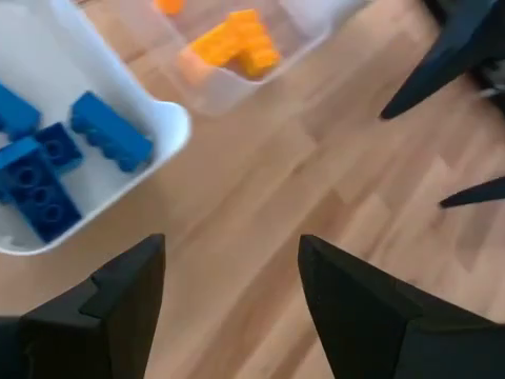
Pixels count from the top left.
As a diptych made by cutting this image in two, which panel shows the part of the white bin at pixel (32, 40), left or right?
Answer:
left
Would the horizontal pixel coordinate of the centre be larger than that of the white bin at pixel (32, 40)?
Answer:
yes
